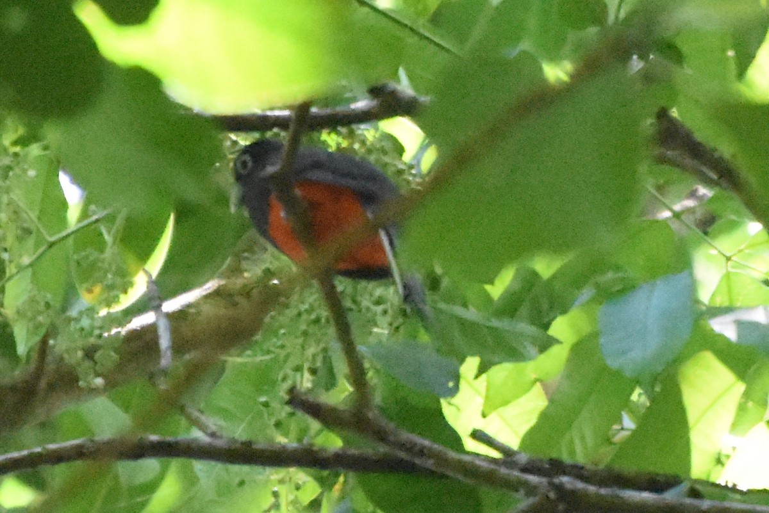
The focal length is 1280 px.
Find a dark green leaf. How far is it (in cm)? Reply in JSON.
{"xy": [487, 336], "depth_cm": 89.5}
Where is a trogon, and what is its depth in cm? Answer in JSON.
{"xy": [326, 207], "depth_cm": 123.3}
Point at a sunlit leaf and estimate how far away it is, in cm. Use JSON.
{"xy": [580, 407], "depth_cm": 91.2}
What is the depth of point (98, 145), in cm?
48.7
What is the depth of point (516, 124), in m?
0.452
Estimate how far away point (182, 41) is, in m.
0.477
